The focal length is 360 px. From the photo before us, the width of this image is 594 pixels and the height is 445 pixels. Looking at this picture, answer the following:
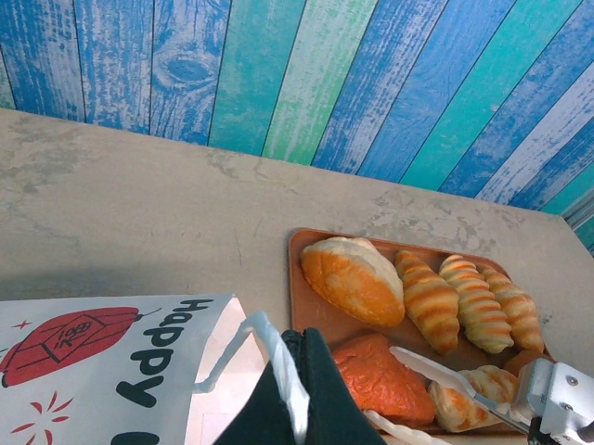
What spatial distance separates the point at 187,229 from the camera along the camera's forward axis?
47.6cm

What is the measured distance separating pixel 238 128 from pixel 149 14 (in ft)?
0.666

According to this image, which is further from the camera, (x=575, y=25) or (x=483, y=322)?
(x=575, y=25)

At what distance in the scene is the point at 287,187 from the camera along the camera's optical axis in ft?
1.950

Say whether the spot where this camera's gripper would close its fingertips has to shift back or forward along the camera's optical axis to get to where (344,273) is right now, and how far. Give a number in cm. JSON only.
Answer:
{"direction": "forward", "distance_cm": 34.2}

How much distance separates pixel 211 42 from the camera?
19.95 inches

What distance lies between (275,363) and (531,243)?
78.5 centimetres

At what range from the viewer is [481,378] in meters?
0.406

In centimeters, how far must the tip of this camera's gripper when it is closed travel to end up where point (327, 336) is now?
35.0

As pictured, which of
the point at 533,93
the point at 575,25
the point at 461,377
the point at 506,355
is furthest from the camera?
the point at 533,93

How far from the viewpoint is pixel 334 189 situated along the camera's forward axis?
2.065 feet

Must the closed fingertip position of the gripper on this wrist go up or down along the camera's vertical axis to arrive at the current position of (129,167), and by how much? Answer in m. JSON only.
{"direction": "up", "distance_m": 0.113}

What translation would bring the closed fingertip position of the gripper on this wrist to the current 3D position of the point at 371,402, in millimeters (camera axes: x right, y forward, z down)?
(72, 263, 146)

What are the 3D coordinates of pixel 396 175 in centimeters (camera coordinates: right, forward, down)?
(19.5, 71.9, -9.4)

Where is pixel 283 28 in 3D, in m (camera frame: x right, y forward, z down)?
(-0.021, 0.503, -0.272)

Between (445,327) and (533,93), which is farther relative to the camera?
(533,93)

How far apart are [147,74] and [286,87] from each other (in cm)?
20.7

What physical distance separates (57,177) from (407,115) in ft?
1.777

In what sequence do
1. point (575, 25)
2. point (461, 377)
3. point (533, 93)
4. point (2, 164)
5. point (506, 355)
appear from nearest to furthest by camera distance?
point (461, 377) → point (2, 164) → point (506, 355) → point (575, 25) → point (533, 93)

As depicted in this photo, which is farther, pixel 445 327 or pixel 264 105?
pixel 264 105

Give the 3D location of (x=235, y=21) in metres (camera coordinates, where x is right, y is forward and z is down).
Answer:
(-0.086, 0.490, -0.274)

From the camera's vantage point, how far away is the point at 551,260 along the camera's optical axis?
69.2 cm

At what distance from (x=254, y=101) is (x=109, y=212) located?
27.6 centimetres

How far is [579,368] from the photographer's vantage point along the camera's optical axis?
52.6 cm

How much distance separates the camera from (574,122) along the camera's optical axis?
664 mm

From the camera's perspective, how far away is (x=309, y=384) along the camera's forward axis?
0.066 meters

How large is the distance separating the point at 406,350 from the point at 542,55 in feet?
1.692
